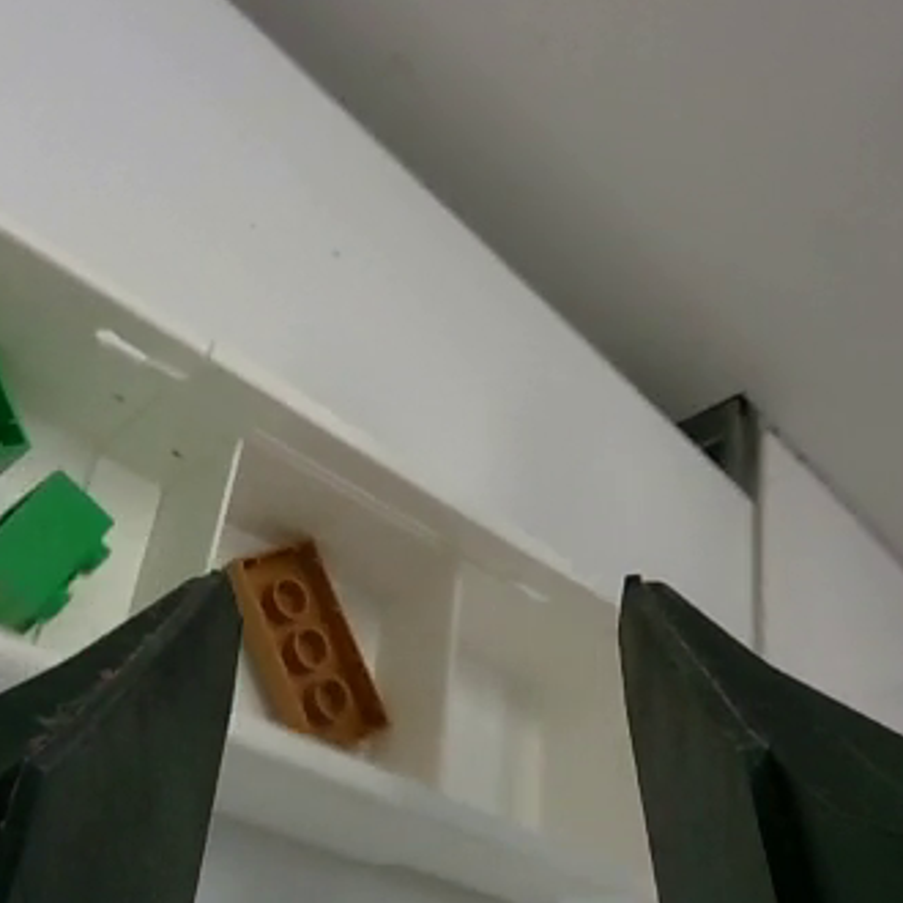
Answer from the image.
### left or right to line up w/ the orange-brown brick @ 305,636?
left

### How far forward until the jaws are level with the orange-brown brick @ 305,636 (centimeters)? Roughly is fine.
9

